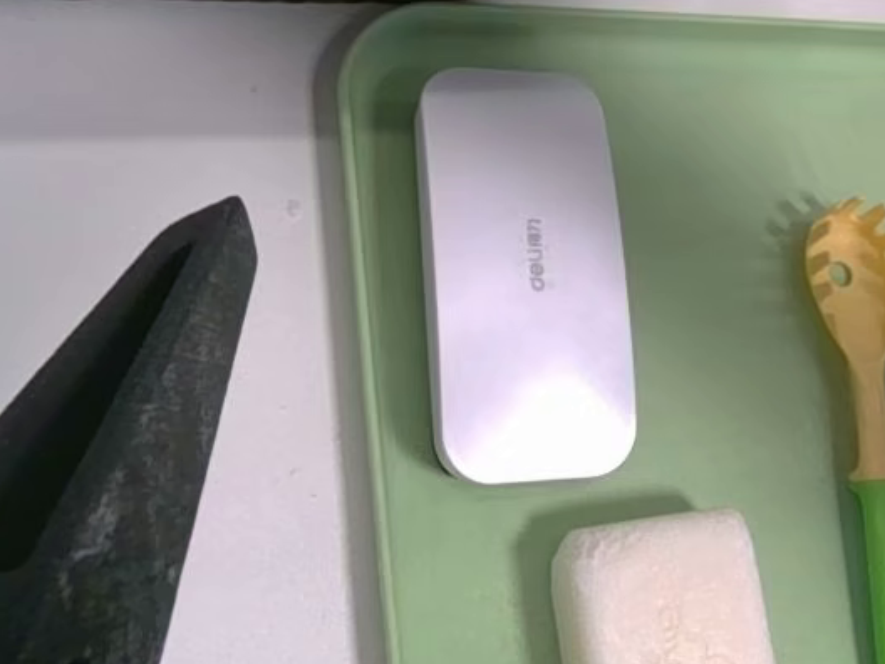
Question: Before I do anything, I need to know how wide the smooth white case at pixel (523, 230) is. (Unit: centimeters) A rough figure will do.
Answer: I'd say 6 cm.

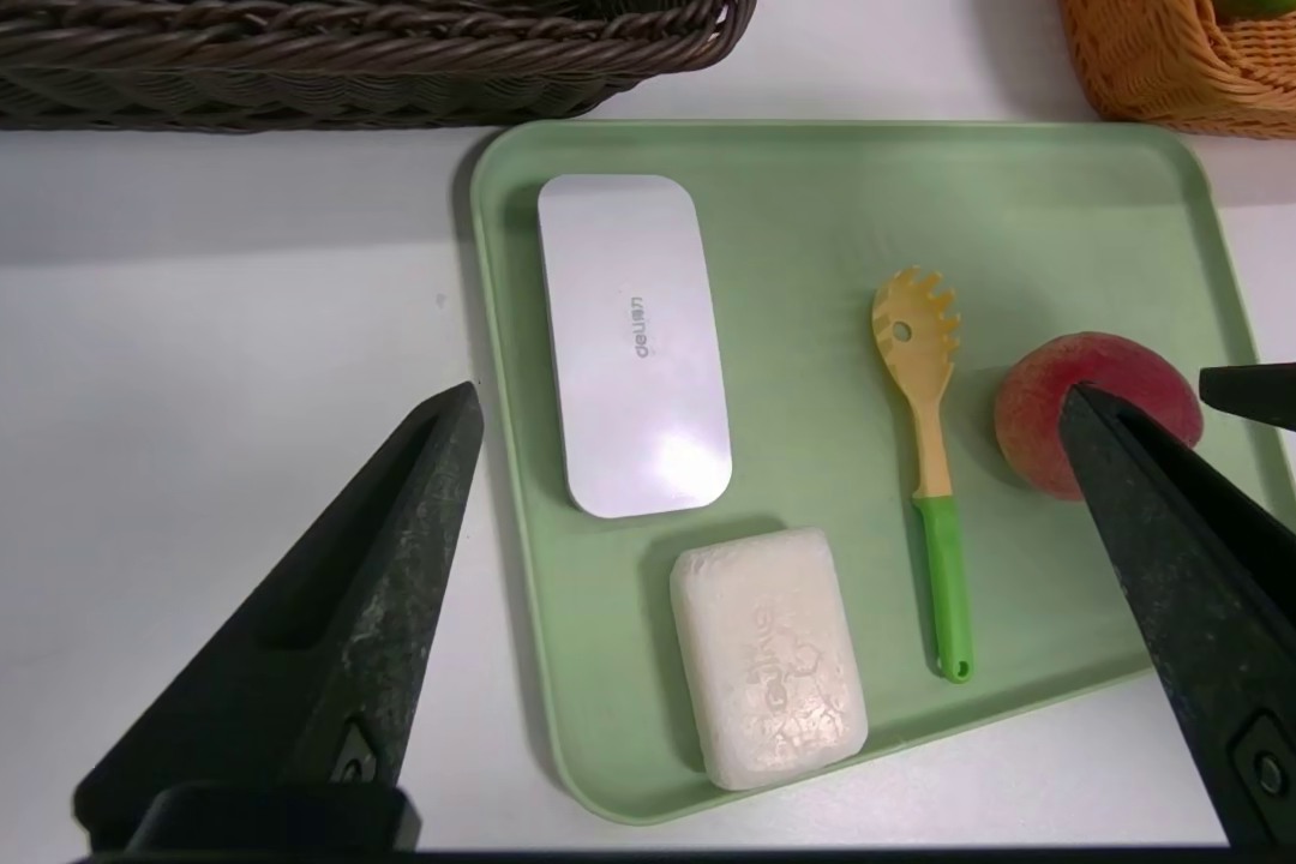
Question: Before I do anything, I need to know how wide the white soap-like block is. (Unit: centimeters) A rough figure will do.
Answer: I'd say 6 cm.

